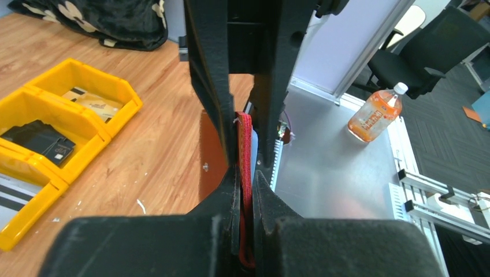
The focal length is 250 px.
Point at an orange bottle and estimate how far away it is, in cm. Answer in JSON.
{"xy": [380, 111], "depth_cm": 70.8}
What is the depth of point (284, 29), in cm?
13.2
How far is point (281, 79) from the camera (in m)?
0.145
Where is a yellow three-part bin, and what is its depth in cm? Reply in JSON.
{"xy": [34, 103], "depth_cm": 48.2}
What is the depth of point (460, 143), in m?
2.630
